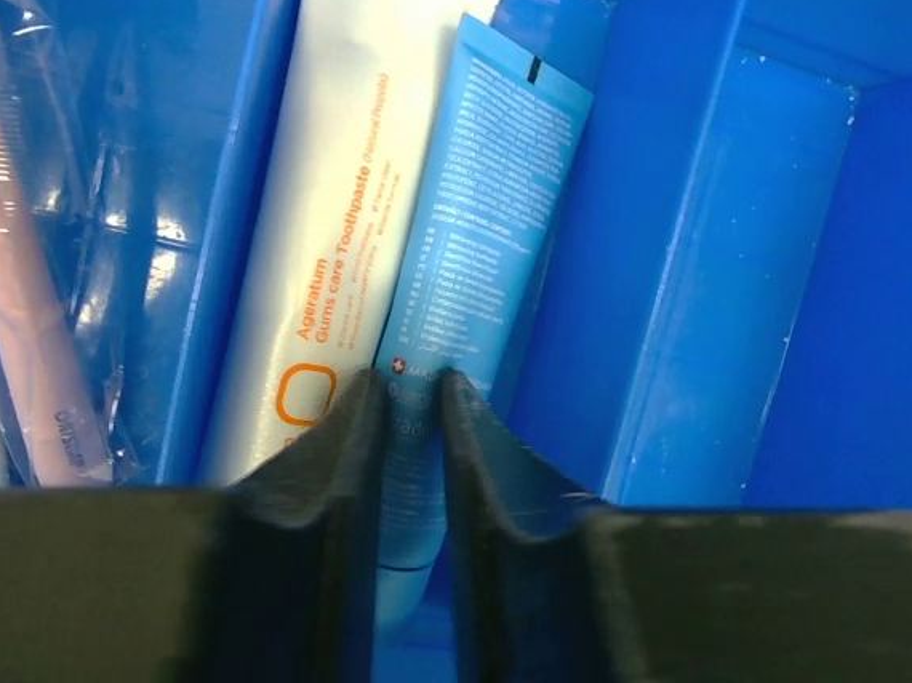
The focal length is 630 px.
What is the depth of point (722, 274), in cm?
18.4
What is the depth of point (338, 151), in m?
0.141
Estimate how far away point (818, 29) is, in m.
0.154
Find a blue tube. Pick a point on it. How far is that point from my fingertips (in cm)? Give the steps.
Where the fingertips would meet: at (413, 384), depth ≈ 14.9 cm
Blue tube: at (511, 111), depth ≈ 15.1 cm
Ahead = object depth − fingertip depth = 15.1 − 14.9 = 0.2 cm
Right of the fingertips ≈ 2.3 cm
Down from the fingertips ≈ -6.5 cm
Straight-line distance = √(ahead² + right² + down²) = √(0.2² + 2.3² + (-6.5)²) = 6.9 cm
